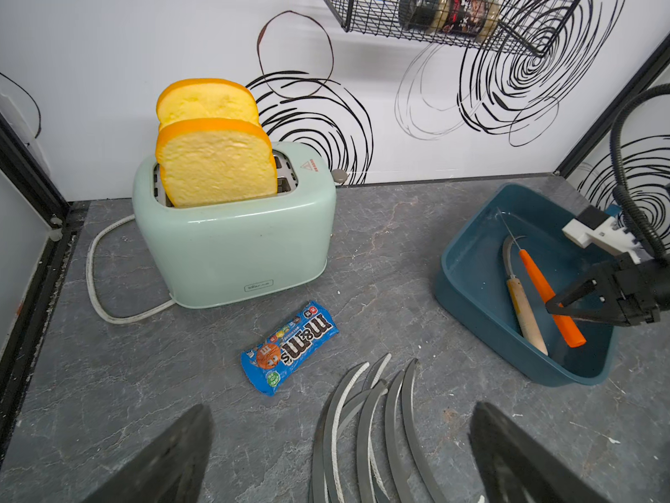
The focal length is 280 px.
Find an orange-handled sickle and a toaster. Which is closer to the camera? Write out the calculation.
Orange-handled sickle: at (570, 332), depth ≈ 37.3 cm
Toaster: at (232, 252), depth ≈ 31.9 cm
Depths: 31.9 < 37.3
Closer to the camera: toaster
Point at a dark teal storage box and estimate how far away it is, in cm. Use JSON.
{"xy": [481, 234], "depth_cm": 56.7}
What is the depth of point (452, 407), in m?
0.37
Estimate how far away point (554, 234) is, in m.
0.58
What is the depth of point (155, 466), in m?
0.07
